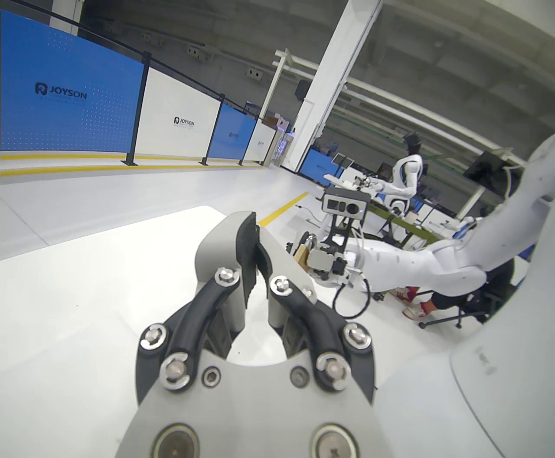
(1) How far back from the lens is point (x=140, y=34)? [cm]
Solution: 772.9
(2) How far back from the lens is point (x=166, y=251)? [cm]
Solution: 52.7
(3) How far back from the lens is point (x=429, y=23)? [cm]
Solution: 503.8
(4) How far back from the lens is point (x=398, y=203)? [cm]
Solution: 218.2
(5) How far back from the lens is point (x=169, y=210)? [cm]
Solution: 189.1
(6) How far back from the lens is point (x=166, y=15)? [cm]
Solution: 720.9
